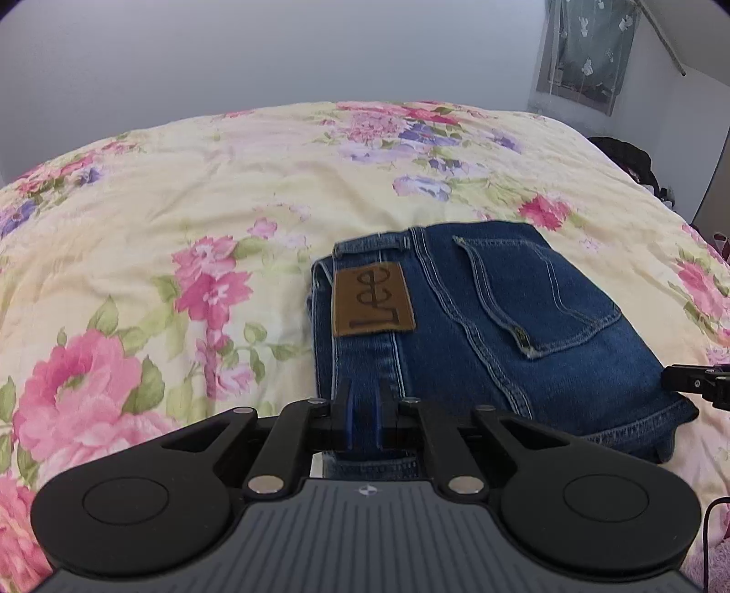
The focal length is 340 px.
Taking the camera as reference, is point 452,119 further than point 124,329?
Yes

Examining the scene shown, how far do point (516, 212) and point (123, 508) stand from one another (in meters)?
0.461

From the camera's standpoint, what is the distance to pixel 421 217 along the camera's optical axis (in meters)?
0.365

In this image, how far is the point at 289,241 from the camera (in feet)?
1.099

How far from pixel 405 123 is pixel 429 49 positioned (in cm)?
134.8

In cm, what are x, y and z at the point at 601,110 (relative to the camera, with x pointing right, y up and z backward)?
(178.9, 147.4, -180.9)

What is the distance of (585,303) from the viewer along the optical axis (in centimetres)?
23.7

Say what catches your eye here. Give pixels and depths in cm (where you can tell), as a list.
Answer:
- curtained window [588, 50]
- floral quilt [182, 219]: 34.9 cm

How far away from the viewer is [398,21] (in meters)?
1.307

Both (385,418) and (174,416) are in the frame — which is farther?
(174,416)

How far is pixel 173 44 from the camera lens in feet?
3.788

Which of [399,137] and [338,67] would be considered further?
[338,67]

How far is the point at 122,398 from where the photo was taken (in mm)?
200

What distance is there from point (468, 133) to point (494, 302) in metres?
0.528

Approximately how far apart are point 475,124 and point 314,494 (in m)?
0.800

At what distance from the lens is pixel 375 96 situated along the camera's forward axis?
1607 millimetres

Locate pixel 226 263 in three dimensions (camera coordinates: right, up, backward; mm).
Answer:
(-135, 39, -307)

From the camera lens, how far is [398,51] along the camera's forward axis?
143.3cm
